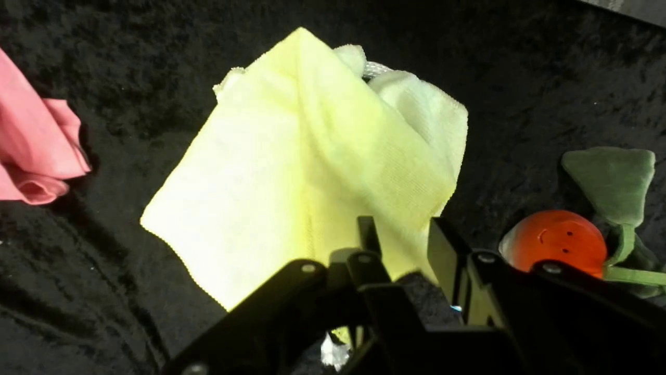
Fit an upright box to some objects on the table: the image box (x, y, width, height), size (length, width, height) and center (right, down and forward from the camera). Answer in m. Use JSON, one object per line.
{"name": "green fabric leaf", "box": [562, 147, 93, 81], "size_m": [0.056, 0.056, 0.060], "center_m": [0.234, -0.005, 0.319]}

